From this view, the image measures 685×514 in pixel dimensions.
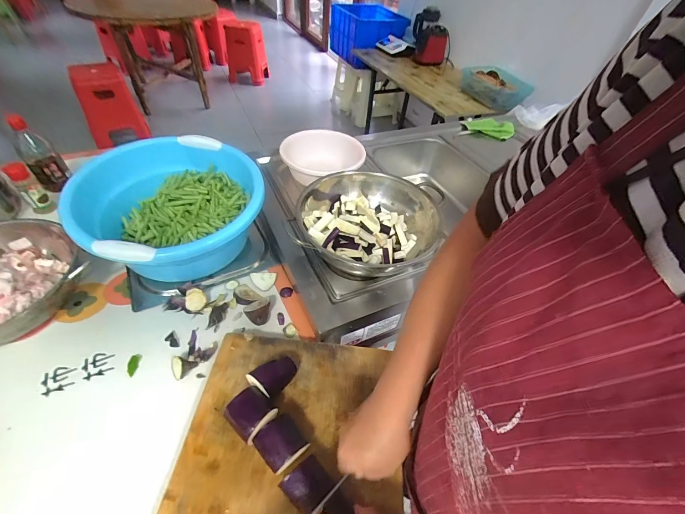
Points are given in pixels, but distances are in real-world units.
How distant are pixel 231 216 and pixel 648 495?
72.1 centimetres

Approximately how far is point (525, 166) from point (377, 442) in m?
0.310

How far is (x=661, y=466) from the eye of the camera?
0.366 feet

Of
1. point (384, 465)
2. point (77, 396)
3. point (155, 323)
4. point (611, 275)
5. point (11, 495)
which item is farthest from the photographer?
point (155, 323)

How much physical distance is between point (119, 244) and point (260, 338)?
0.939 feet

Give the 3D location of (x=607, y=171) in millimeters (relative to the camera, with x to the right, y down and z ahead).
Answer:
(142, -46, 167)

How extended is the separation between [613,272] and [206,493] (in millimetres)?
523

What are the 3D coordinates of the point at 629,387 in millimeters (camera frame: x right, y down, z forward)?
(123, 56, 133)

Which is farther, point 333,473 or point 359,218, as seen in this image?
point 359,218

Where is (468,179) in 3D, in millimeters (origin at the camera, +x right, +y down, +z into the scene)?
(533, -328, 1321)

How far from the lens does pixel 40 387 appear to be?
1.731 feet

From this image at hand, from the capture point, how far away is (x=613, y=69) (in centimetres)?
19.4

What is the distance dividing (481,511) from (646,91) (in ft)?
0.787

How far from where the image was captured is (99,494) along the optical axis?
450 millimetres

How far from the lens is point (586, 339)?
0.149 metres

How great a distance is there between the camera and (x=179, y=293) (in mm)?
667

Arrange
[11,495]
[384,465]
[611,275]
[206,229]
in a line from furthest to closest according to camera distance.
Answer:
[206,229]
[11,495]
[384,465]
[611,275]

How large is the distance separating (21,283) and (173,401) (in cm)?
39.4

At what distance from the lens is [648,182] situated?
14.9 centimetres

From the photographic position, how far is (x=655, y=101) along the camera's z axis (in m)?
0.158

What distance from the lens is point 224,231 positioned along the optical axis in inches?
23.11

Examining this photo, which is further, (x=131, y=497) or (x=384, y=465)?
(x=131, y=497)

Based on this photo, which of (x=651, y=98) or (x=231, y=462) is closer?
(x=651, y=98)
